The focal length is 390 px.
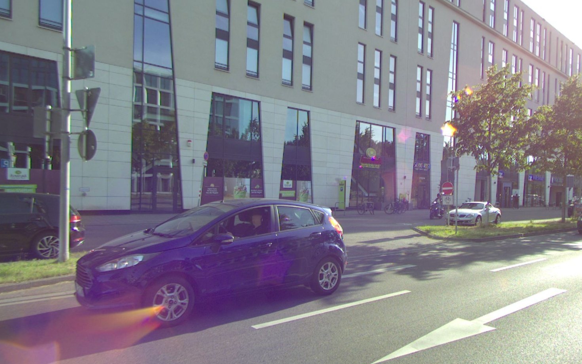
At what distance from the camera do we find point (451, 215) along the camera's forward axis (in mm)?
20445

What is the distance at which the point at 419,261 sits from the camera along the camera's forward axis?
918cm

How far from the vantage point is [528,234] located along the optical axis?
53.5ft

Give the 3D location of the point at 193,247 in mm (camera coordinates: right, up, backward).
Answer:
(-1178, -768, -4809)

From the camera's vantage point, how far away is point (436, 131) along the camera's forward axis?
37.2 m

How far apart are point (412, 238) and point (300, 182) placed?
14.1 meters

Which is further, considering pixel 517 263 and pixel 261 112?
pixel 261 112

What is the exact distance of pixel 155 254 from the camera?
4.79 meters

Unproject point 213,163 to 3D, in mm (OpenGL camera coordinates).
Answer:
(-4580, 1059, -23498)

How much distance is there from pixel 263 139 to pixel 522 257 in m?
18.0

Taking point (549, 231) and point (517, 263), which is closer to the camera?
point (517, 263)

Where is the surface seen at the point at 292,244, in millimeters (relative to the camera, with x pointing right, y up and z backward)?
(29, -866, -5624)

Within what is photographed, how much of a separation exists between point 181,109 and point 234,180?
5.07 metres

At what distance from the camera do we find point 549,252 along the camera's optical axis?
10.9 metres

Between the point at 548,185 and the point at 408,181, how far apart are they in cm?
3352

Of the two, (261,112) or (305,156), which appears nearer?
(261,112)

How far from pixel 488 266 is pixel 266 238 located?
5.78m

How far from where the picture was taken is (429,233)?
15.5m

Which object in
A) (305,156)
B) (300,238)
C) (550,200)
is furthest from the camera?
(550,200)

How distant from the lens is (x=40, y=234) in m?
8.62

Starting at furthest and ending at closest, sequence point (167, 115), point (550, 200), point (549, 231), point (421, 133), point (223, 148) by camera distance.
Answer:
point (550, 200), point (421, 133), point (223, 148), point (167, 115), point (549, 231)

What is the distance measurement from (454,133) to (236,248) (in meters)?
15.2

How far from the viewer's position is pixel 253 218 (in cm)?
661
